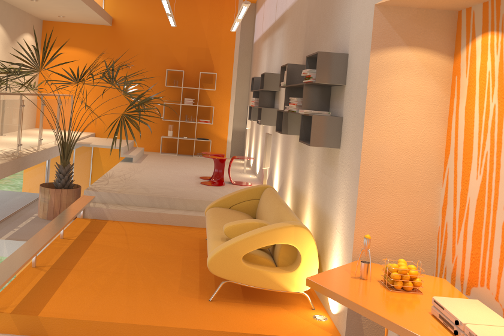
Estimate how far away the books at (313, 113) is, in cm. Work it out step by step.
Edges: (302, 112), (330, 114)
Real size: about 24.4 cm
Apparent size = sqrt((330 - 302)^2 + (114 - 112)^2) = 28 px
Focal length: about 530 px
Depth = focal length * real size / apparent size = 530 * 24.4 / 28 = 461.9 cm
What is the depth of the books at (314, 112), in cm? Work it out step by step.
Edges: (298, 111), (330, 113)
Real size: about 28.0 cm
Apparent size = sqrt((330 - 298)^2 + (113 - 111)^2) = 32 px
Depth = focal length * real size / apparent size = 530 * 28.0 / 32 = 463.8 cm
